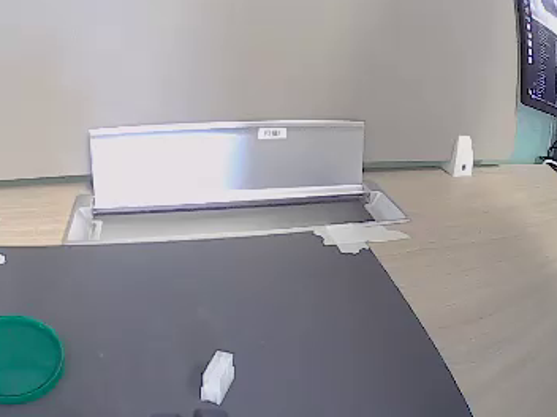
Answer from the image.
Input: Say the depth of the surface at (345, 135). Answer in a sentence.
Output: Measured from the camera, the surface at (345, 135) is 0.535 m away.
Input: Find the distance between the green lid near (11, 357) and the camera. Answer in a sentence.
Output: The green lid near (11, 357) has a depth from the camera of 0.239 m.
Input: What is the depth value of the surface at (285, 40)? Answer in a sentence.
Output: The surface at (285, 40) has a depth from the camera of 0.482 m.
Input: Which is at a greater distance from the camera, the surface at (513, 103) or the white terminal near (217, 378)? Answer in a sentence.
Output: Depth comparison of the surface at (513, 103) and the white terminal near (217, 378): the farther is the surface at (513, 103).
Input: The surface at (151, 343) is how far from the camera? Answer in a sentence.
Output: The depth of the surface at (151, 343) is 0.282 m.
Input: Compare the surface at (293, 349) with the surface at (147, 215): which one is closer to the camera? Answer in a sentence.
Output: Of the surface at (147, 215) and the surface at (293, 349), the one nearer the lens is the surface at (293, 349).
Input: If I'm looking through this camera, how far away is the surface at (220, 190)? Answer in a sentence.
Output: From the viewpoint of this photo, the surface at (220, 190) is 0.500 m away.
